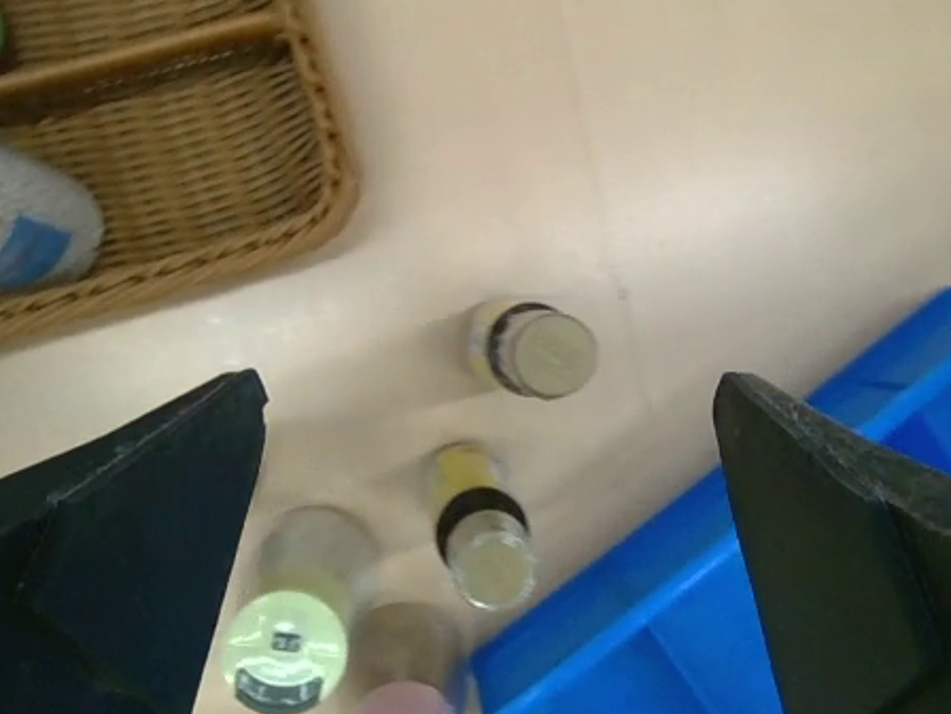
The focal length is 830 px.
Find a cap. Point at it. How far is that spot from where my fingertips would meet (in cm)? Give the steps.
Where the fingertips would meet: at (489, 387), depth ≈ 14.9 cm
Cap: at (287, 644), depth ≈ 30.6 cm
Ahead = object depth − fingertip depth = 30.6 − 14.9 = 15.7 cm
Right of the fingertips ≈ -8.1 cm
Down from the fingertips ≈ 11.3 cm
Total distance = √(ahead² + right² + down²) = √(15.7² + (-8.1)² + 11.3²) = 21.0 cm
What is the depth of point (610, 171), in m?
0.435
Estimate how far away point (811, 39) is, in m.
0.451
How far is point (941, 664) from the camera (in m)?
0.073
